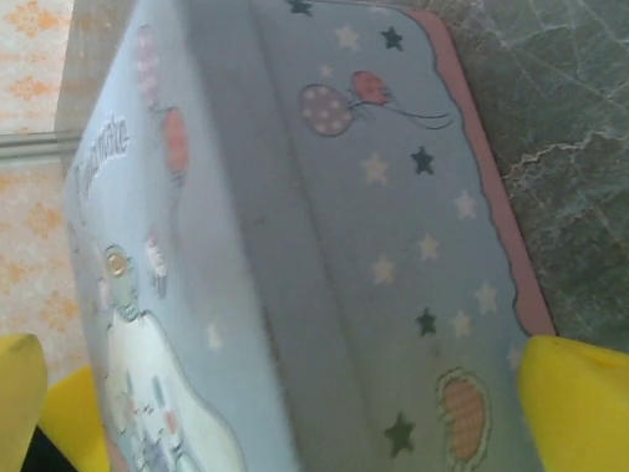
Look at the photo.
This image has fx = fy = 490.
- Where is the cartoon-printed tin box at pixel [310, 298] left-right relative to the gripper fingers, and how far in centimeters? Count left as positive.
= -0.4
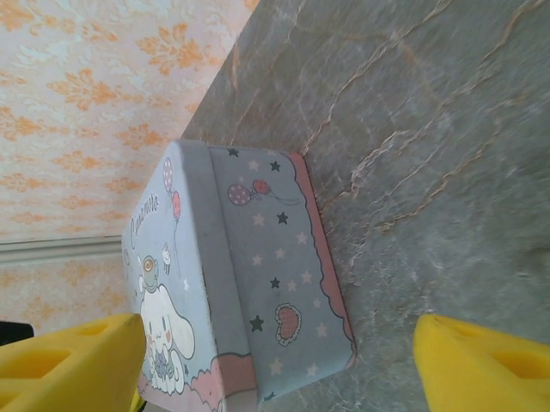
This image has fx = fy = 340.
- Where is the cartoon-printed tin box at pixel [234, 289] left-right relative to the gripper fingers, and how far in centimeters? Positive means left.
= +1.9
